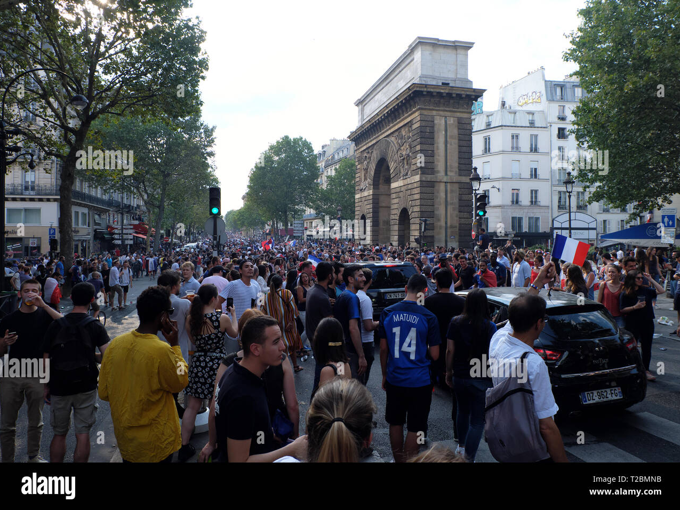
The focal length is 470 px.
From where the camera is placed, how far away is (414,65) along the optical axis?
34.6 metres

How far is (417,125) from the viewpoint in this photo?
33.1 metres

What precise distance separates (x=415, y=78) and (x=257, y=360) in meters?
34.5

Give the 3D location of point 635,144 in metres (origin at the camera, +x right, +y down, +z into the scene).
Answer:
(14.30, -5.36, 22.72)

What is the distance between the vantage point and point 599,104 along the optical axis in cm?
2334

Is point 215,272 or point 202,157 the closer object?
point 215,272

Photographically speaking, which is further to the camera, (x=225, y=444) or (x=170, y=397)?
(x=170, y=397)

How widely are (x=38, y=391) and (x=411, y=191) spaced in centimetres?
3186

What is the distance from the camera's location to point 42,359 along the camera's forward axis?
4.23 metres

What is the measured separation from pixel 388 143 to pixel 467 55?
870cm

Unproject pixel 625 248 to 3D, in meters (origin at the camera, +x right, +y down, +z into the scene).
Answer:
(24.77, -0.53, 40.68)

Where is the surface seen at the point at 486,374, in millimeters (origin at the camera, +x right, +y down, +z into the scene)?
(1379, 1125, 4418)

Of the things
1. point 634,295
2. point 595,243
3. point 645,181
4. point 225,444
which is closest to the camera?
point 225,444

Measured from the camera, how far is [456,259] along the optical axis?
14.3 meters

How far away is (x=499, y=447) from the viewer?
281cm

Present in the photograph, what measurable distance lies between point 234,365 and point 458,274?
12.1 meters

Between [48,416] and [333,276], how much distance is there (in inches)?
175

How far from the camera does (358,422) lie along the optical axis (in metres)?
1.97

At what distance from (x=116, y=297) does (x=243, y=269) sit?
15.7m

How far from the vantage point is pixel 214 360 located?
5133 mm

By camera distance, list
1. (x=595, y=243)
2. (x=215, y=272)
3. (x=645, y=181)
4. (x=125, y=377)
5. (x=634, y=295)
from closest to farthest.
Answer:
(x=125, y=377), (x=634, y=295), (x=215, y=272), (x=645, y=181), (x=595, y=243)

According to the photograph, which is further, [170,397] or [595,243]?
[595,243]

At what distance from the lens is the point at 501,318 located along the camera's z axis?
231 inches
